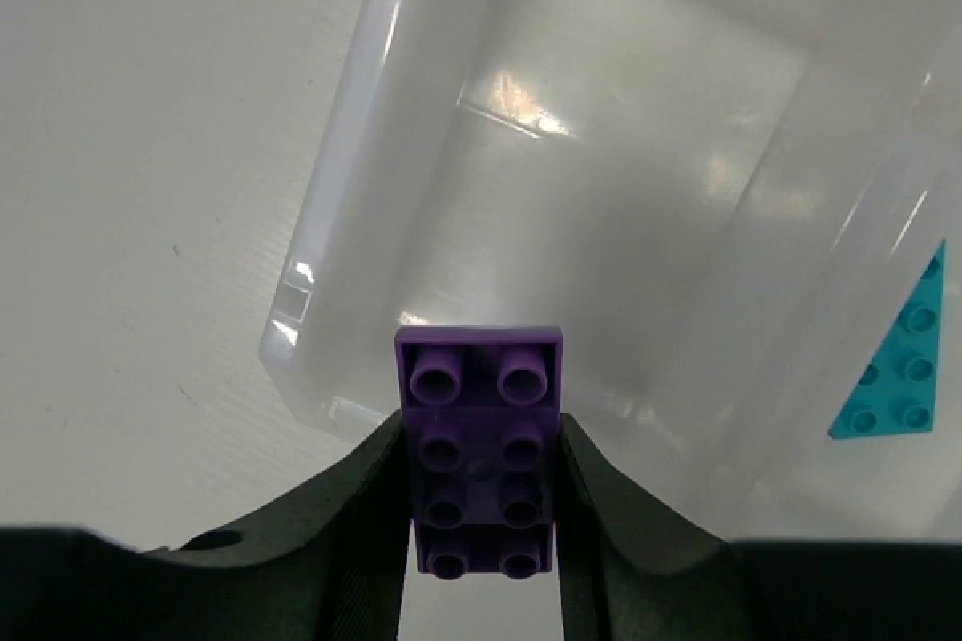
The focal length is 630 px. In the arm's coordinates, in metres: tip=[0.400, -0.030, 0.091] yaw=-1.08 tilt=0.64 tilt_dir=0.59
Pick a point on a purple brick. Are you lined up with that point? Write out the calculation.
Purple brick: at (478, 388)
Where the gripper would land if it went straight down: (486, 423)
Offset right in the picture ≈ 0.000 m
Offset up in the picture ≈ 0.015 m
Picture right, in the arm's axes = (cos(yaw), sin(yaw)) = (cos(-1.08), sin(-1.08)) = (0.471, -0.882)
Picture up, in the arm's axes = (-sin(yaw), cos(yaw)) = (0.882, 0.471)
Move = offset right * picture right + offset up * picture up = 0.000 * (0.471, -0.882) + 0.015 * (0.882, 0.471) = (0.013, 0.007) m
New position = tip + move = (0.400, -0.030) + (0.013, 0.007) = (0.413, -0.023) m
Length of the move = sqrt(0.013^2 + 0.007^2) = 0.015 m
Lined up (within 0.02 m)? 0.015 < 0.02, so yes
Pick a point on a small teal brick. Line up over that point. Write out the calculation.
Small teal brick: at (892, 401)
Where the gripper would land if it went straight down: (486, 423)
Offset right in the picture ≈ 0.120 m
Offset up in the picture ≈ -0.009 m, after correcting for the viewing angle (in raw pixels, the point is above the landing spot)
Picture right, in the arm's axes = (cos(yaw), sin(yaw)) = (cos(-1.08), sin(-1.08)) = (0.471, -0.882)
Picture up, in the arm's axes = (-sin(yaw), cos(yaw)) = (0.882, 0.471)
Move = offset right * picture right + offset up * picture up = 0.120 * (0.471, -0.882) + (-0.009) * (0.882, 0.471) = (0.049, -0.110) m
New position = tip + move = (0.400, -0.030) + (0.049, -0.110) = (0.449, -0.140) m
Length of the move = sqrt(0.049^2 + (-0.110)^2) = 0.120 m
Lined up before the move (within 0.02 m)? 0.120 >= 0.02, so no
